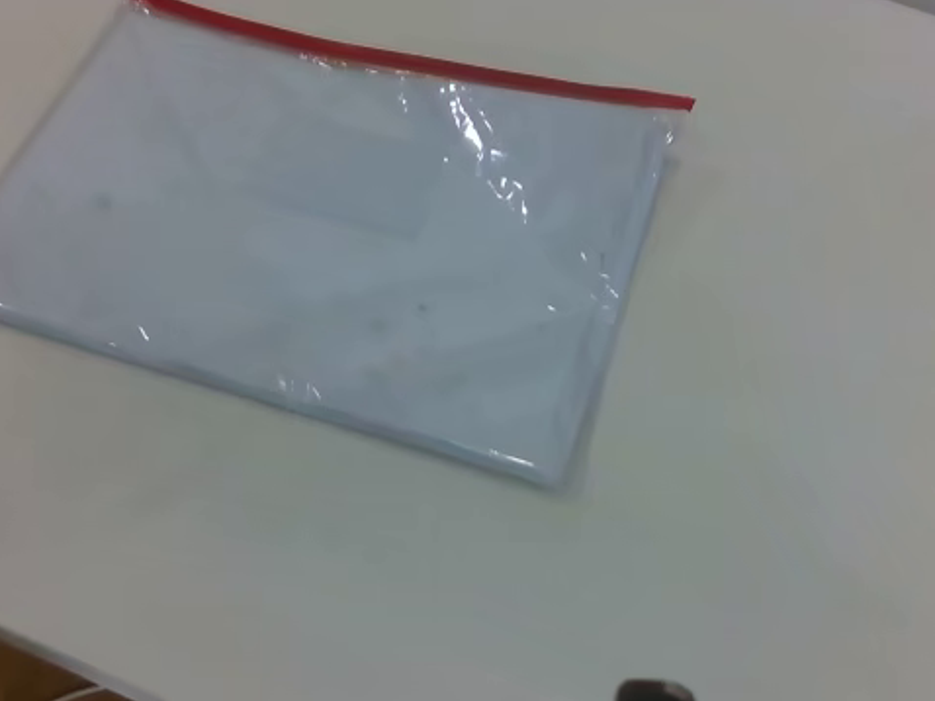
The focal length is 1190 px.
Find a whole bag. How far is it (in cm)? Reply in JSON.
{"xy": [317, 230], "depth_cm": 60.2}
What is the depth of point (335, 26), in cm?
68.2
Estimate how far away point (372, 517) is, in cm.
52.0
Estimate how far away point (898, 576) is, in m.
0.521
